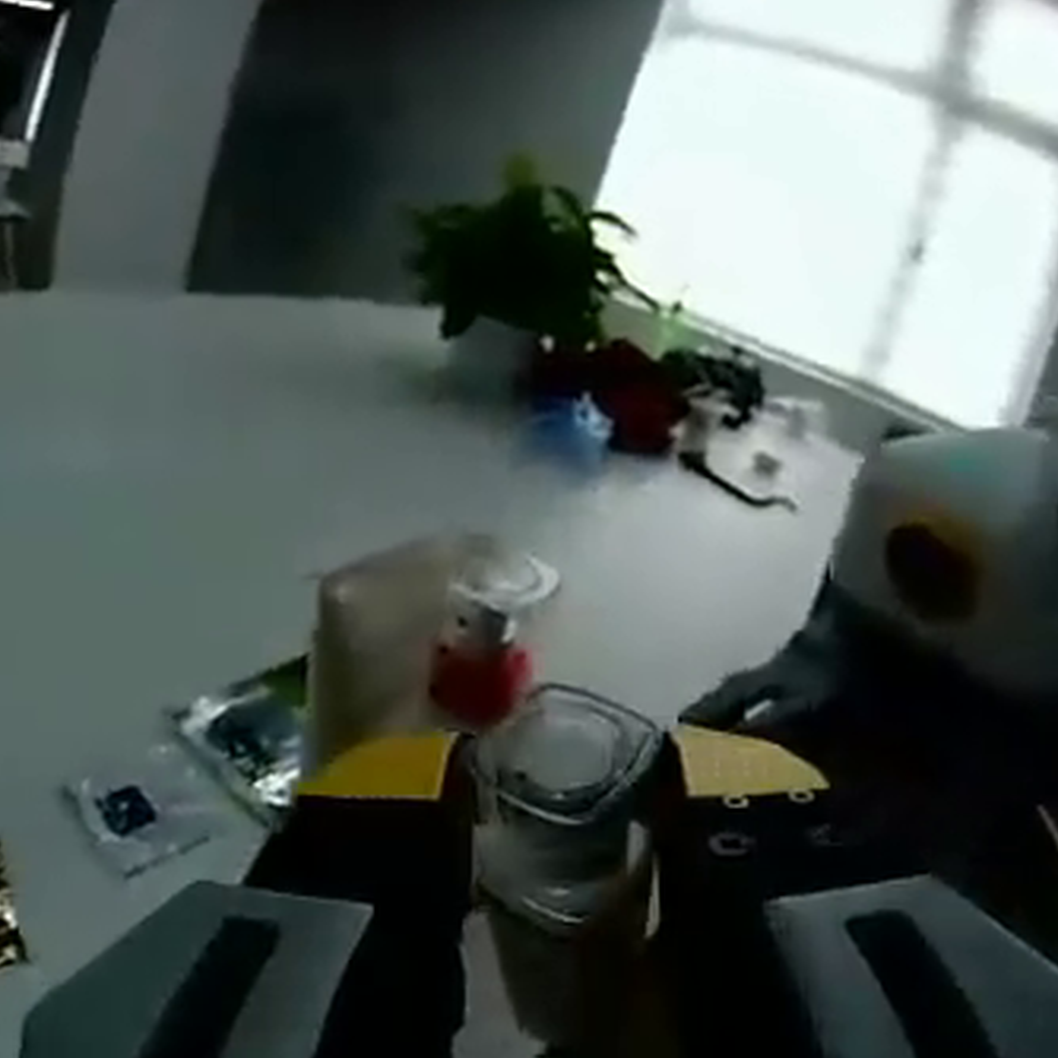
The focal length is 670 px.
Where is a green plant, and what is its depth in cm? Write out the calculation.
Location: (521, 261)
Edge pixels: (420, 241), (610, 252)
Apparent size = sqrt((610 - 420)**2 + (252 - 241)**2) = 190 px
Actual size ~ 30.1 cm
Depth = focal length * actual size / apparent size = 670 * 30.1 / 190 = 106.1 cm
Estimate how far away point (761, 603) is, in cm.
64.3
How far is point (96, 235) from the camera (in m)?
2.180
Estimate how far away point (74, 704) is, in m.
0.263
